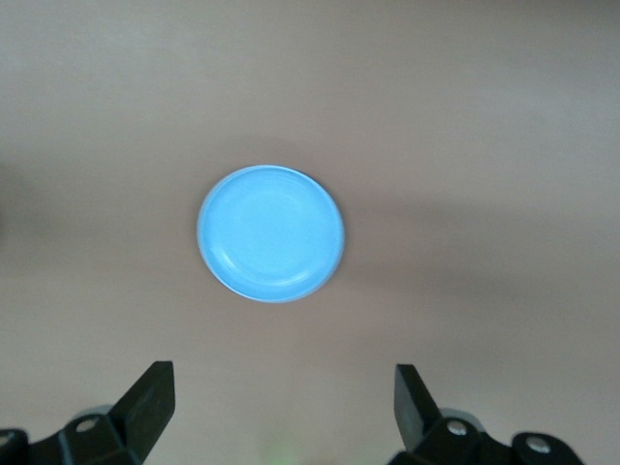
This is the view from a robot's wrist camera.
Which is nearest the camera out of point x=338, y=183 and point x=479, y=363? -> Point x=338, y=183.
Which is the more faraway one, point x=187, y=367 or point x=554, y=33? -> Point x=187, y=367.
I need to know which is nearer the camera, point x=538, y=52 or point x=208, y=401. -> Point x=538, y=52.
